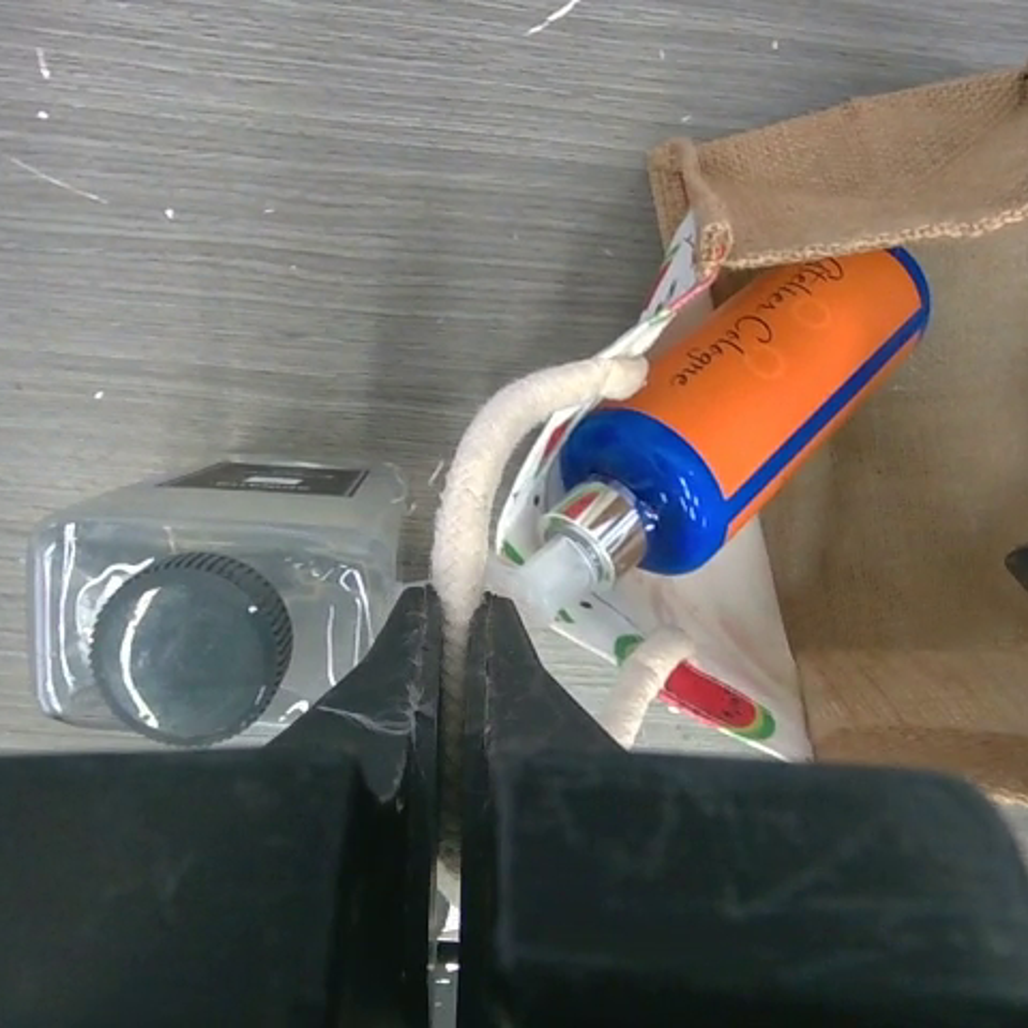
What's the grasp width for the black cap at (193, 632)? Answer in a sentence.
I'd say 35 mm.
